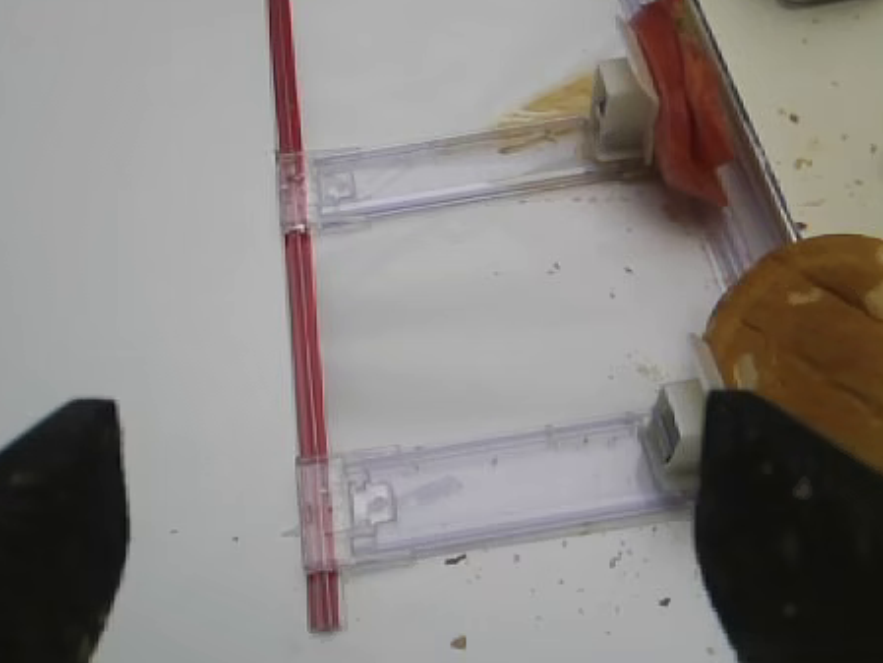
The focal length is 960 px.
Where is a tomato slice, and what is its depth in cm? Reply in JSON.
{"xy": [685, 176], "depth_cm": 36.0}
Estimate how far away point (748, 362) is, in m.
0.316
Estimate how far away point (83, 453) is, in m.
0.104
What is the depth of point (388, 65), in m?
0.444
